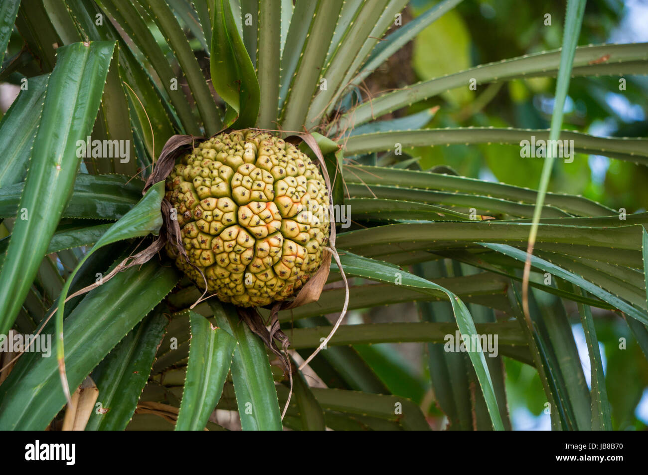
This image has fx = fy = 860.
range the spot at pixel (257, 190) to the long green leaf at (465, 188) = 312mm
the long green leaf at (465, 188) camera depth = 1004mm
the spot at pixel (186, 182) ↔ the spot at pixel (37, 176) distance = 163mm
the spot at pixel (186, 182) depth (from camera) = 804mm
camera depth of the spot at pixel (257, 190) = 791mm
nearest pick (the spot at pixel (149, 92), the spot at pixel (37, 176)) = the spot at pixel (37, 176)
